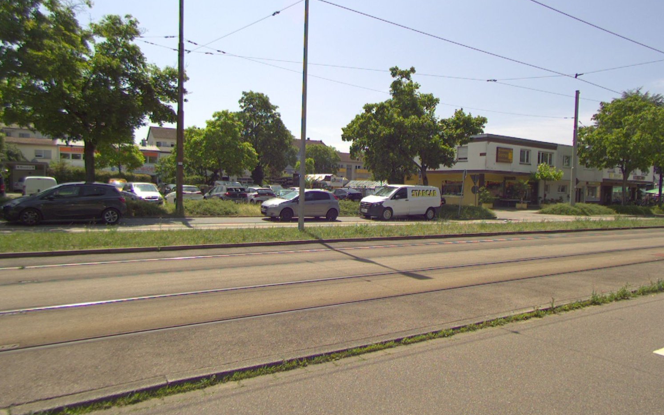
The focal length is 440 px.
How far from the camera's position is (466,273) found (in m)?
8.11

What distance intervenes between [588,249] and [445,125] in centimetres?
1944

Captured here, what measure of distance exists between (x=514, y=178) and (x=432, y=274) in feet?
148

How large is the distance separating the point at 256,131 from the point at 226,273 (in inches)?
1960

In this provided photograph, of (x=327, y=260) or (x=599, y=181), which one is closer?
(x=327, y=260)

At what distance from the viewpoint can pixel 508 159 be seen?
4483 cm

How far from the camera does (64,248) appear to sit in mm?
8740

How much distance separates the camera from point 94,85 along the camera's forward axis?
55.6ft

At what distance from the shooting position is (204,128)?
1740 inches

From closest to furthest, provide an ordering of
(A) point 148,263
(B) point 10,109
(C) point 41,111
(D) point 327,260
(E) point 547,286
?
1. (E) point 547,286
2. (A) point 148,263
3. (D) point 327,260
4. (C) point 41,111
5. (B) point 10,109

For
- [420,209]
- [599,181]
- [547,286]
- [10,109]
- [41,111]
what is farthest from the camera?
[599,181]

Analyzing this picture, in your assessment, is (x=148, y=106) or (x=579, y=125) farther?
(x=579, y=125)

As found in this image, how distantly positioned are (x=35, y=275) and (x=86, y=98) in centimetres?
1258

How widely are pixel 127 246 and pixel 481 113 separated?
26133 mm

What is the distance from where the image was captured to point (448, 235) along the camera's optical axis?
1430cm

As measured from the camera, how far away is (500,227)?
16503 mm

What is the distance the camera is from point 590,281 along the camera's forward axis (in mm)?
7693

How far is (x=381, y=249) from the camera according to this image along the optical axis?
10.9 m

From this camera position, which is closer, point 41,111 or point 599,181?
point 41,111

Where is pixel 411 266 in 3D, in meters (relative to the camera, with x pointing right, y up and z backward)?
(1.61, -1.14, -8.87)

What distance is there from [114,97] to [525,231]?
16886 mm

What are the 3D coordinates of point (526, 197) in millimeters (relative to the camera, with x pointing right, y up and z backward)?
(21358, 1131, -48444)

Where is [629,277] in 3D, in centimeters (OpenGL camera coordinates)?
(553, -124, -823)
